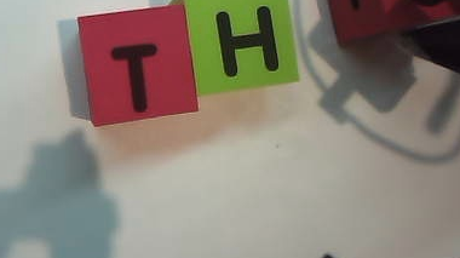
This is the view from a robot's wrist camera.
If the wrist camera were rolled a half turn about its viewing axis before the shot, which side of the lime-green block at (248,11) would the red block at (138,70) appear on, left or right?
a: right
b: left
a: right
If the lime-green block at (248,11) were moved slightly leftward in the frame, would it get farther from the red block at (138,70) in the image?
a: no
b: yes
a: no
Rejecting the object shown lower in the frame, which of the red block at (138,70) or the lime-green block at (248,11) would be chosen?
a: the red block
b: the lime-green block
b: the lime-green block
